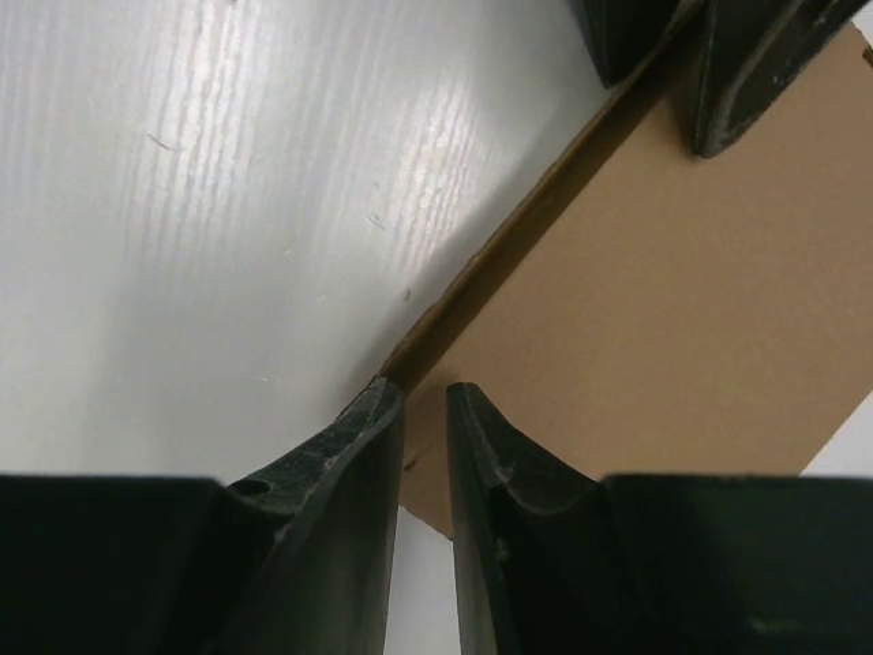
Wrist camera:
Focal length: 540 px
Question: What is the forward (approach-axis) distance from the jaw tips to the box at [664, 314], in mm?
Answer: Roughly 27 millimetres.

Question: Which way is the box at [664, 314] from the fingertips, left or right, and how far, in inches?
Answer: Around 2.9 inches to the right.

